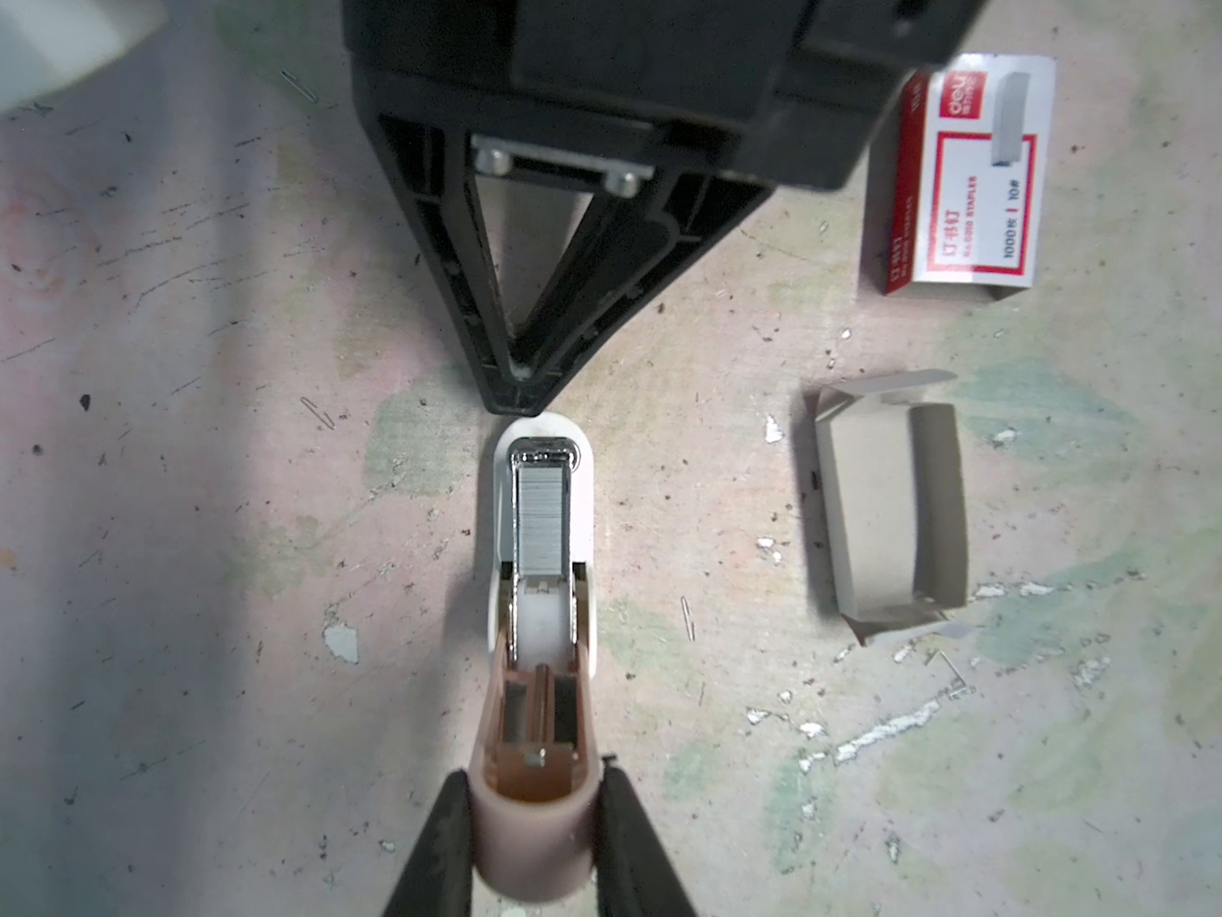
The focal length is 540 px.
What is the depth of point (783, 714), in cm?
15.7
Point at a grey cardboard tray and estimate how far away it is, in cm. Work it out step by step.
Position in the image: (889, 449)
Edges: (825, 514), (963, 500)
Size in the image = √((963 − 825)² + (514 − 500)²) = 139 px
Physical size ≈ 3.6 cm
Distance from the camera = focal length × physical size ÷ size in the image = 540 × 3.6 ÷ 139 = 14.0 cm
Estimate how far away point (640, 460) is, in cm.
15.5
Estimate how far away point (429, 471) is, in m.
0.158
